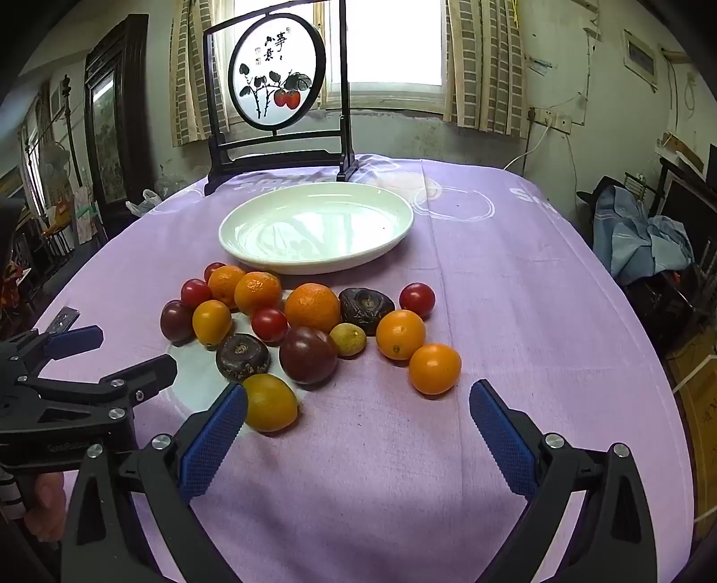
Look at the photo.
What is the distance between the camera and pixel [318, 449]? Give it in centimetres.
15.9 cm from the camera.
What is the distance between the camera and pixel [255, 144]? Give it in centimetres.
54.8 cm from the camera.
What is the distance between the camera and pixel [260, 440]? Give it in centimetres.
16.2 cm from the camera.
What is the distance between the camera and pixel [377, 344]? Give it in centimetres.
20.7 cm from the camera.
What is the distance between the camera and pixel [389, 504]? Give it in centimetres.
13.0 cm from the camera.
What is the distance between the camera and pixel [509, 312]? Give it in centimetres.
24.2 cm from the camera.
